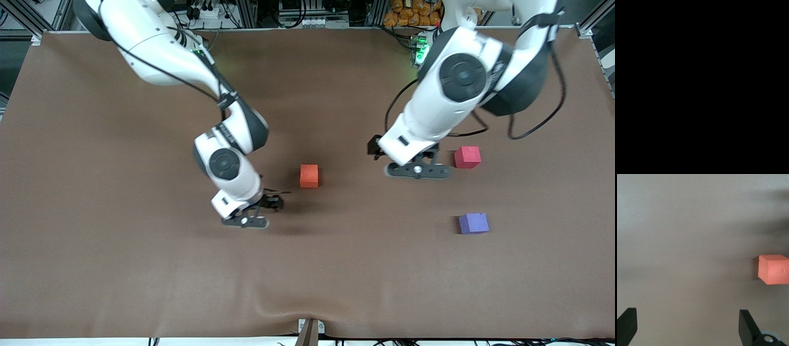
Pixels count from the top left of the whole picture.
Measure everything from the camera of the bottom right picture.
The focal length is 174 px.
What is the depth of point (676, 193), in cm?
44.0
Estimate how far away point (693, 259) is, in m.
0.478
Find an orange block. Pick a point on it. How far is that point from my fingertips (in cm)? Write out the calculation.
Where the fingertips would meet: at (688, 318), depth ≈ 16.4 cm
Orange block: at (774, 269), depth ≈ 42.6 cm
Forward = object depth - fingertip depth = 42.6 - 16.4 = 26.2 cm
Right of the fingertips ≈ 19.6 cm
Down from the fingertips ≈ -2.2 cm
Distance = sqrt(forward^2 + right^2 + down^2) = sqrt(26.2^2 + 19.6^2 + (-2.2)^2) = 32.8 cm
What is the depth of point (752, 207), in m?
0.452
